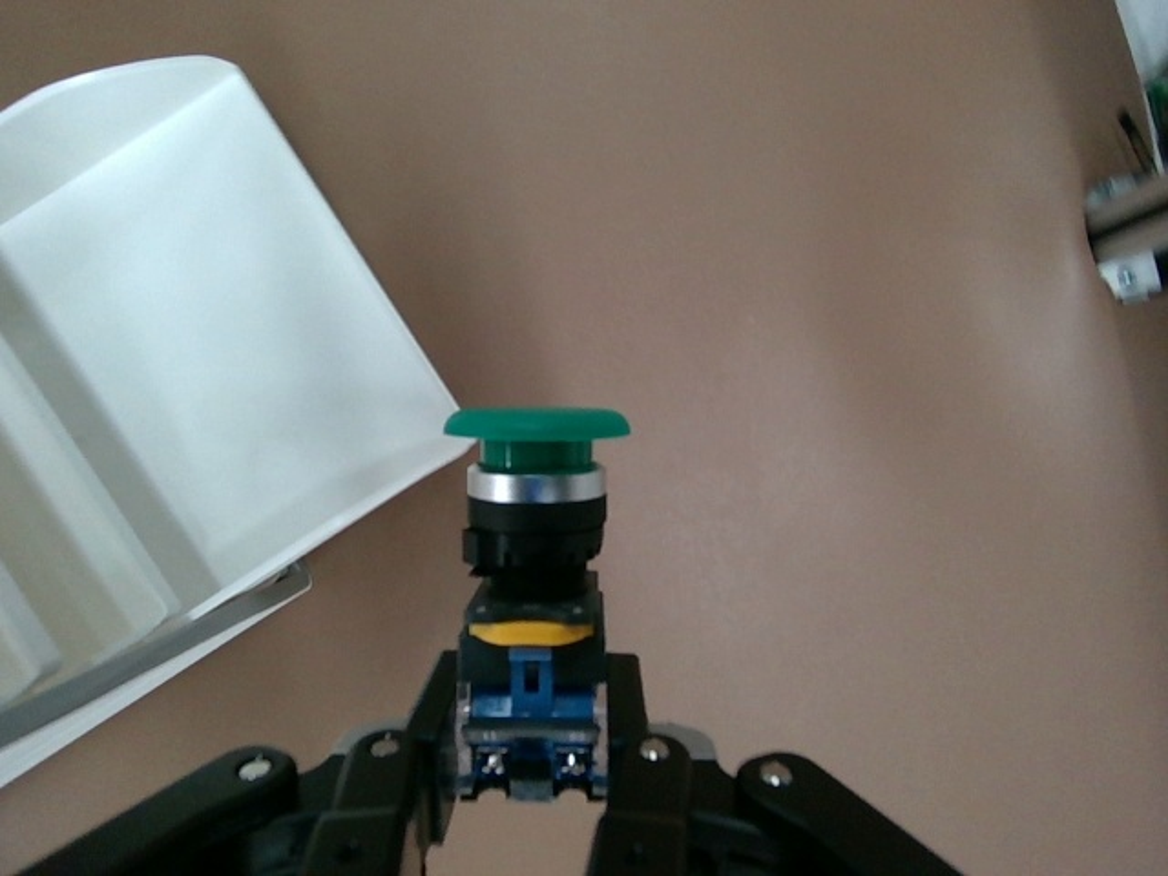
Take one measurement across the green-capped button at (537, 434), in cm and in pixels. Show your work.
Actual span ≈ 1.3 cm
Edge pixels: (537, 409), (538, 471)
Apparent span = sqrt((538 - 537)^2 + (471 - 409)^2) = 62 px
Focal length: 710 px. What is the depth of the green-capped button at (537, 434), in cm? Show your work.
Depth = focal length * actual span / apparent span = 710 * 1.3 / 62 = 14.9 cm
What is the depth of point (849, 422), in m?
0.465
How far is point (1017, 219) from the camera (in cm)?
45.9
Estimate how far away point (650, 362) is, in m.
0.468
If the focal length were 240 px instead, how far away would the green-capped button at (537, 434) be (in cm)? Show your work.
Depth = focal length * actual span / apparent span = 240 * 1.3 / 62 = 5.0 cm
